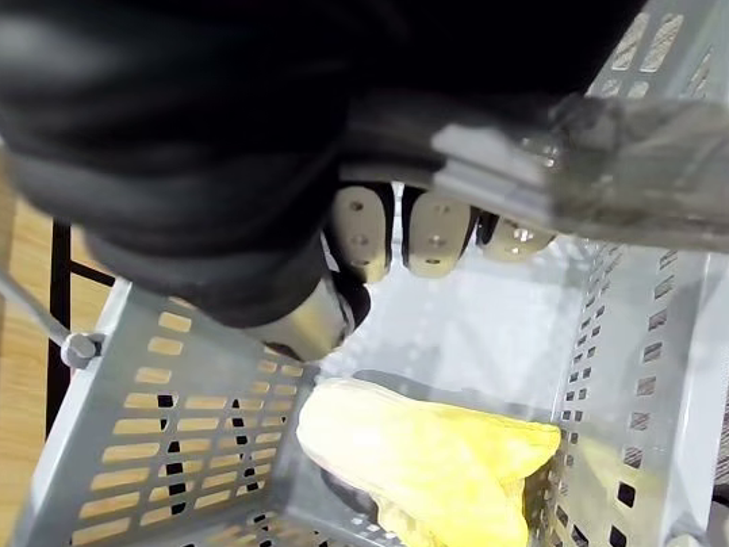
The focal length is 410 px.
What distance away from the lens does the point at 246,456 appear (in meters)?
0.31

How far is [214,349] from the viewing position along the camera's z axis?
10.49 inches

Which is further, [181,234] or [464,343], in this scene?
[464,343]

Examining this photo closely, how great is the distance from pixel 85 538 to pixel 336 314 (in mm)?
220

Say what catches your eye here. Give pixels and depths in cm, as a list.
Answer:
- basket (146, 405): 22.9 cm
- handle (618, 160): 5.4 cm

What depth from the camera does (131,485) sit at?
0.746ft

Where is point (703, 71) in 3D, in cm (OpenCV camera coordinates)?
(14.7, -8.8, 18.1)

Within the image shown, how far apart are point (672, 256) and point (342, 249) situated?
0.15 meters

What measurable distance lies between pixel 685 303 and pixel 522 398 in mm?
191

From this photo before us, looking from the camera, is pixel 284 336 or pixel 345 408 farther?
pixel 345 408

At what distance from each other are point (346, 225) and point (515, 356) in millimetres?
273

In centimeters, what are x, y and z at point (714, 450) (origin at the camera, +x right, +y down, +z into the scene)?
(11.0, 5.6, 12.5)

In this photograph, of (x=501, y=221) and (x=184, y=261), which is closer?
(x=184, y=261)

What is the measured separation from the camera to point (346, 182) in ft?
0.26

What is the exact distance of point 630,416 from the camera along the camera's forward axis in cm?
16.8

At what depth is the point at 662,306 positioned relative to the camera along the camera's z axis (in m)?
0.17

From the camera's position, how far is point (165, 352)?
23.6 centimetres

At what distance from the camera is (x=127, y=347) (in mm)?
215
